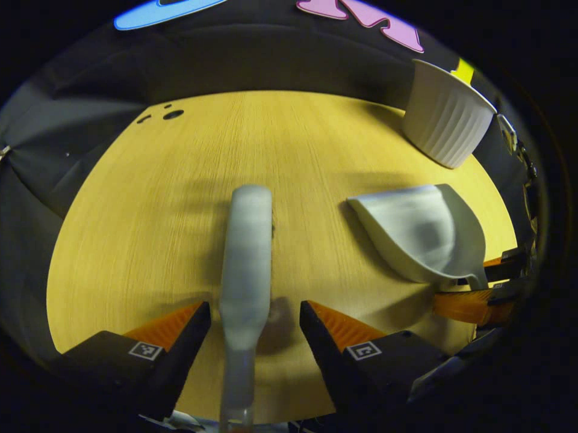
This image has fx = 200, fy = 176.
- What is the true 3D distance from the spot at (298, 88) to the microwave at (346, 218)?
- not in frame
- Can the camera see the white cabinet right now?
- no
